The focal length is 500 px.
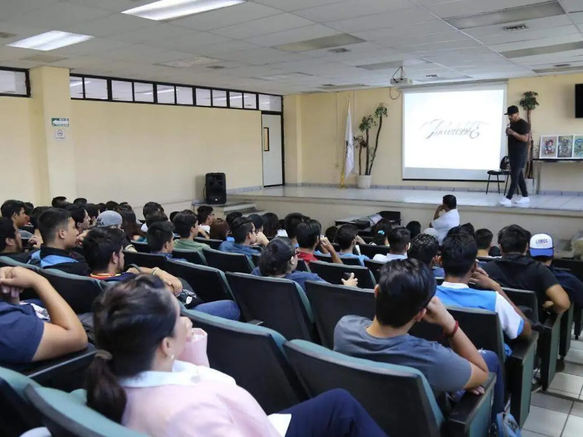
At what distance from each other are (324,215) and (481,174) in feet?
12.2

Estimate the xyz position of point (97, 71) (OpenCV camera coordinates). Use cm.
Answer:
(-337, -255, 871)

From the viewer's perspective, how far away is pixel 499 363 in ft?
6.84

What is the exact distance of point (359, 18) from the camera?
5558mm

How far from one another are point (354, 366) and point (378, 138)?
37.7 ft

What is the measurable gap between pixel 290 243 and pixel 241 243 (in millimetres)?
1305

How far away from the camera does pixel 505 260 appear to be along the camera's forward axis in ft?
10.4

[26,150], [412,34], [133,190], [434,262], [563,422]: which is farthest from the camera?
[133,190]

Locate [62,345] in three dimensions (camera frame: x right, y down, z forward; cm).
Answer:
(-85, 47, 186)

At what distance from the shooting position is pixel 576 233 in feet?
25.4

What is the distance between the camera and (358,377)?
4.92ft

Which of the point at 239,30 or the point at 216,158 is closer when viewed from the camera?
the point at 239,30

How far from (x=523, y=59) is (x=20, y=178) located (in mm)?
8483

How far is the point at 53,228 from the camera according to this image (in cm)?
306

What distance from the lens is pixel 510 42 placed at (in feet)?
22.8

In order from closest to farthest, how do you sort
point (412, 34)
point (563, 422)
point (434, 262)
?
point (563, 422), point (434, 262), point (412, 34)

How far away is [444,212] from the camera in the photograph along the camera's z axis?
6.93m

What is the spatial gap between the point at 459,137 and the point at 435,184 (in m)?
1.19

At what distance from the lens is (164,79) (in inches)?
388

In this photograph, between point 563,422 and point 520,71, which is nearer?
point 563,422

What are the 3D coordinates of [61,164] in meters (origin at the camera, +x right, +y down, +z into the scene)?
(-3.83, -0.90, 8.36)

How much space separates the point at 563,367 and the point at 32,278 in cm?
333

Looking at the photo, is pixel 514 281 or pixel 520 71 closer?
pixel 514 281
